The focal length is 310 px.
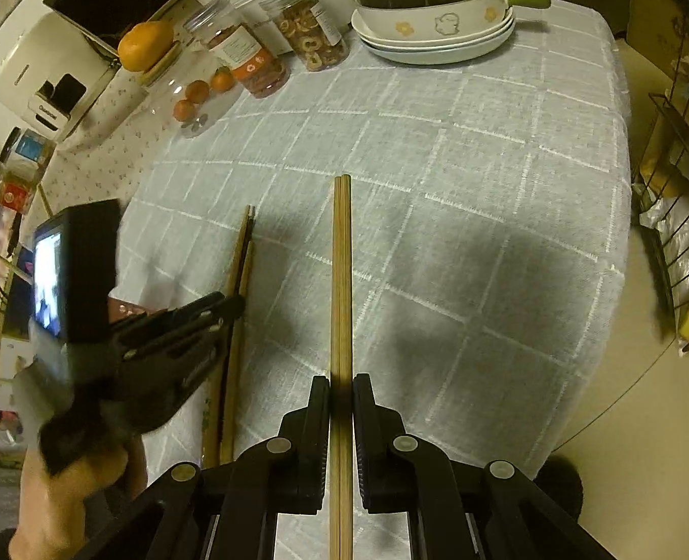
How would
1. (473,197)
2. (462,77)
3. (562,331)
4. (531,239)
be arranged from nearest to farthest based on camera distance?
(562,331)
(531,239)
(473,197)
(462,77)

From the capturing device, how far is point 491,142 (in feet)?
0.662

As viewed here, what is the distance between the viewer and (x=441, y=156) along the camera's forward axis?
0.216 metres

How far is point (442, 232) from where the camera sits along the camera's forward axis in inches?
7.89

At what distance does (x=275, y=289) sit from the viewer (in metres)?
0.243

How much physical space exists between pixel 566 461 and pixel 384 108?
48.9 cm

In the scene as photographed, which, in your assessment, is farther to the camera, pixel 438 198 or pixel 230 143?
pixel 230 143

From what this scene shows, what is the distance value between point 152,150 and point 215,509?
2.408 feet

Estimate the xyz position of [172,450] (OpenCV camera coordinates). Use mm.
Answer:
(-176, 170, 247)

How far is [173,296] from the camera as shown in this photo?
0.976ft

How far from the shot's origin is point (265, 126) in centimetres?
31.4

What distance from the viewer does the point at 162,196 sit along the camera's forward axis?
14.57 inches

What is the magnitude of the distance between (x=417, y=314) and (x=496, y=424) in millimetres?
85

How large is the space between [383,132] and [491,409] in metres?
0.225

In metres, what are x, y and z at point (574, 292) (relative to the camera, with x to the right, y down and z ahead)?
(0.141, 0.005, 0.153)

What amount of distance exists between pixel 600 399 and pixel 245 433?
0.448 m

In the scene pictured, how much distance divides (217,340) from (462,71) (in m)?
0.300

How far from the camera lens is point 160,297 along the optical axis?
30.8 cm

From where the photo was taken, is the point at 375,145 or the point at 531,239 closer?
the point at 531,239

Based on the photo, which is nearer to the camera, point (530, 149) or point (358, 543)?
point (358, 543)

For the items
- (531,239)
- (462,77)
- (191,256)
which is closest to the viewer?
(531,239)

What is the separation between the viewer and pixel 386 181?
0.751ft

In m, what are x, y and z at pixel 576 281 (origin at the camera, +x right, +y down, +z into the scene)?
(0.144, -0.002, 0.154)
